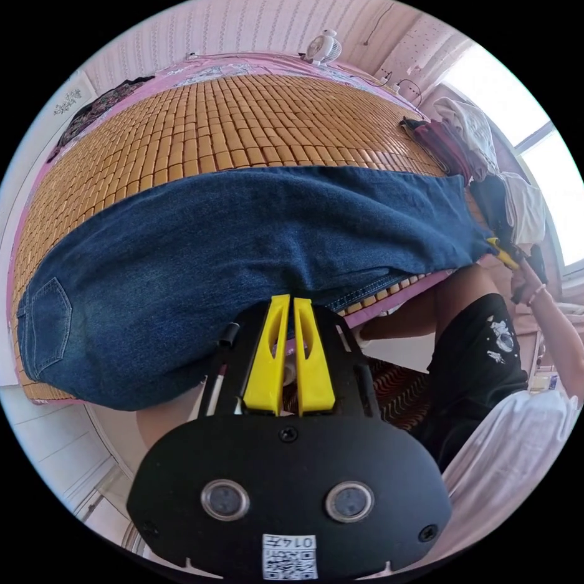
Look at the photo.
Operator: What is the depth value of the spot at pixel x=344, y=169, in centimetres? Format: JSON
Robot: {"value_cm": 20.2}
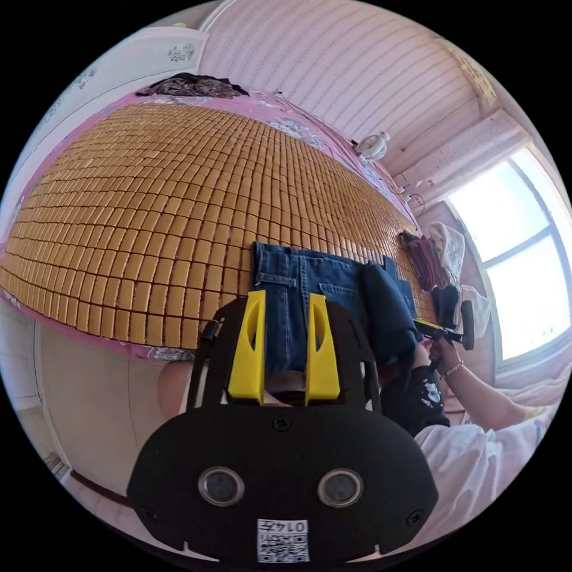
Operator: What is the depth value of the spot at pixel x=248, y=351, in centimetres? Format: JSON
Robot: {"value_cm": 7.6}
